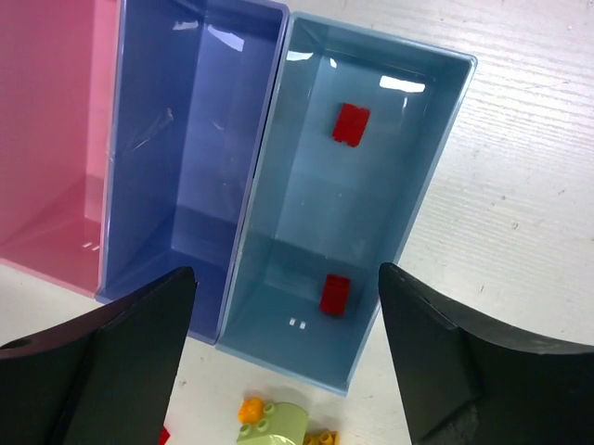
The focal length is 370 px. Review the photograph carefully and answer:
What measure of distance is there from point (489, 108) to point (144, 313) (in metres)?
0.199

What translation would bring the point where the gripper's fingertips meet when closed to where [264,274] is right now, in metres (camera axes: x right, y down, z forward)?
(-0.019, 0.015, 0.105)

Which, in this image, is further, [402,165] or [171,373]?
[402,165]

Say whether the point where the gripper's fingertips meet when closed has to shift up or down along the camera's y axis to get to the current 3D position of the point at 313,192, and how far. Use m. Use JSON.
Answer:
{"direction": "up", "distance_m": 0.040}

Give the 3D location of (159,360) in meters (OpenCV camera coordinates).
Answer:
(-0.043, 0.042, 0.112)

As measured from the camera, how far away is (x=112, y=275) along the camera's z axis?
21.1 centimetres

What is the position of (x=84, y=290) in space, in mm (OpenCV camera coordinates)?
(-120, 37, 205)

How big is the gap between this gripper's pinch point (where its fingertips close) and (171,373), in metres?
0.055

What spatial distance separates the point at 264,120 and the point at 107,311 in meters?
0.099

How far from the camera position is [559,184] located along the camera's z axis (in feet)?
0.671

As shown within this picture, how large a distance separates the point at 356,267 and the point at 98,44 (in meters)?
0.222

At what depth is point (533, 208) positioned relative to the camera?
21.1 cm

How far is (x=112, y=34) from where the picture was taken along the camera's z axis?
0.759 feet

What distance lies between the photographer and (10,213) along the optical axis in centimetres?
21.7

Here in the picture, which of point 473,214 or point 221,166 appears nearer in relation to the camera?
point 473,214

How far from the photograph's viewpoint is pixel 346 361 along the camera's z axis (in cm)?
20.1

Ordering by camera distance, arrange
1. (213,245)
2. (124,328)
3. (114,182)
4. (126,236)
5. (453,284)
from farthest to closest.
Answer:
1. (213,245)
2. (453,284)
3. (126,236)
4. (114,182)
5. (124,328)

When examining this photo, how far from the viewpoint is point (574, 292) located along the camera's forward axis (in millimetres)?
220

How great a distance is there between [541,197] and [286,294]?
16.8 centimetres

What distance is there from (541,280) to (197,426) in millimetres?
298

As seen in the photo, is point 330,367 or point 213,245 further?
point 213,245

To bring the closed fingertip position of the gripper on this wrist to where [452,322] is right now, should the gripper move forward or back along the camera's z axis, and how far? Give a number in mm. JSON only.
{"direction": "back", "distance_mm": 64}

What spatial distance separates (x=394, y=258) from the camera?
0.166m

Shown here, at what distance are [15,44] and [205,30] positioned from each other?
0.324 ft

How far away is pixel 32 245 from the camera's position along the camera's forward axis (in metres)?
0.230

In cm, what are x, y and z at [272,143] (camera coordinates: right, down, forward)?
(-1.2, -3.8, 17.1)

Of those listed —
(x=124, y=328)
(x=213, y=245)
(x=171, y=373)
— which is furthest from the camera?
(x=213, y=245)
